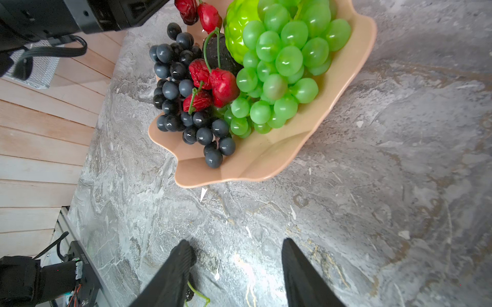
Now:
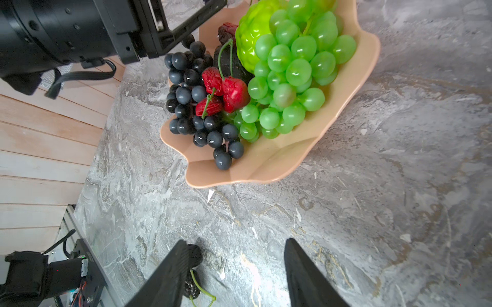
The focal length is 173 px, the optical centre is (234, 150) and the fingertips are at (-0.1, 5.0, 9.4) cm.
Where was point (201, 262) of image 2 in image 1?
[195, 263]
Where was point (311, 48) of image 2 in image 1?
[303, 34]
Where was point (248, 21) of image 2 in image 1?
[236, 8]
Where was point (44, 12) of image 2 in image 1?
out of view
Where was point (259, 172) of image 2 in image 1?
[251, 169]
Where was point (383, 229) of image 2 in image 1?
[381, 225]
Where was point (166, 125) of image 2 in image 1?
[154, 122]
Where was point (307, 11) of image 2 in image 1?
out of view
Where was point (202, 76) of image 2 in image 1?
[189, 68]
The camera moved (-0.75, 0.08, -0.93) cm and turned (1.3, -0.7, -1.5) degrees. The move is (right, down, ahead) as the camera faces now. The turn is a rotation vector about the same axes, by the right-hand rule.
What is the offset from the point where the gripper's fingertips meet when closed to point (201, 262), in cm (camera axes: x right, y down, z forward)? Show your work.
Same point in image 1: (195, 263)
Lens distortion: small
Corrected for the turn = (195, 263) rotated by (-1.3, 0.7, 1.5) degrees = (194, 267)
Shift in x = 194 - 201 = -7 px, too small to triangulate
Estimated depth ~ 23.1 cm
Right of the camera ~ -4.4 cm
Down from the camera ~ 14.1 cm
Offset = (right, down, depth) - fingertips = (-4.4, 14.1, 23.1) - (-0.1, 5.0, 9.4) = (-4.3, 9.1, 13.7) cm
Between the fingers? no
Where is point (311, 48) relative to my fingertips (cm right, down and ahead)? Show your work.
Same point in image 1: (303, 34)
Lens distortion: small
Corrected for the turn = (303, 34) rotated by (-1.3, 0.7, 1.5) degrees = (307, 41)
Shift in y = 41 - 48 = -7 px, too small to triangulate
Estimated depth ~ 12.7 cm
Right of the camera ~ 5.8 cm
Down from the camera ~ -7.1 cm
Offset = (right, down, depth) - fingertips = (5.8, -7.1, 12.7) - (-0.1, 5.0, 9.4) = (5.9, -12.1, 3.3) cm
Between the fingers? no
